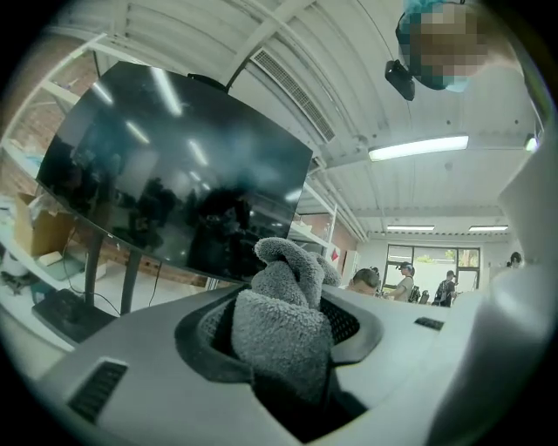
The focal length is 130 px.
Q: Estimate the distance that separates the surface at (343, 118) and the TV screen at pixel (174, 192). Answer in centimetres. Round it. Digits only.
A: 200
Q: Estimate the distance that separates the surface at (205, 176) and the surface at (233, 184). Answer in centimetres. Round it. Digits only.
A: 10
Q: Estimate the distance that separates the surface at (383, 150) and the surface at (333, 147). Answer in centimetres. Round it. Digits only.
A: 86
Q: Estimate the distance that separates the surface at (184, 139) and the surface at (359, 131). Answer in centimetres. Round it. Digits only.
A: 205
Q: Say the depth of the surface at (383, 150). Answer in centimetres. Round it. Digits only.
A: 118
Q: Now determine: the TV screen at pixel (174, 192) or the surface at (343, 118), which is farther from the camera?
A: surface at (343, 118)
